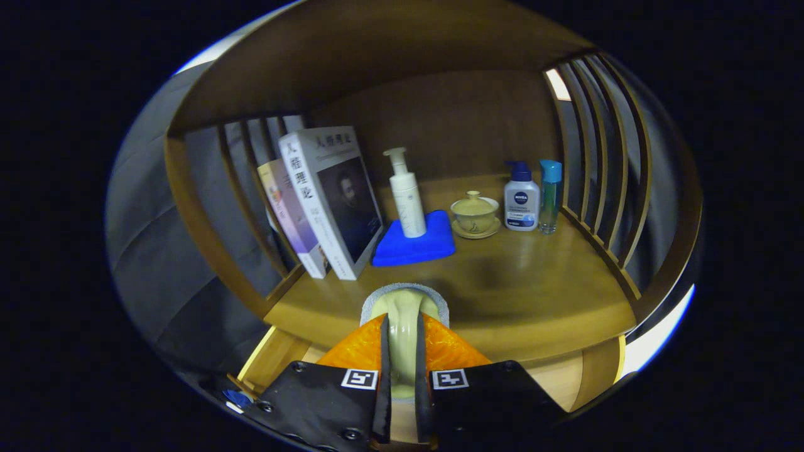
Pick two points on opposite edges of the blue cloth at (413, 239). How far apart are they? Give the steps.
Physical size ≈ 13.3 cm
Opposite edges: (376, 248), (452, 231)
Apparent size = sqrt((452 - 376)^2 + (248 - 231)^2) = 78 px
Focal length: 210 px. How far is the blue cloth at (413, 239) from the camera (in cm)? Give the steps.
Distance from the camera = focal length * physical size / apparent size = 210 * 13.3 / 78 = 35.8 cm
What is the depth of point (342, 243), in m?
0.291
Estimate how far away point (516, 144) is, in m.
0.331
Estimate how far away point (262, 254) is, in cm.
68.4
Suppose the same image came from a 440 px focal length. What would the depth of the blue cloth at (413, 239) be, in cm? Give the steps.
Distance from the camera = focal length * physical size / apparent size = 440 * 13.3 / 78 = 75.0 cm
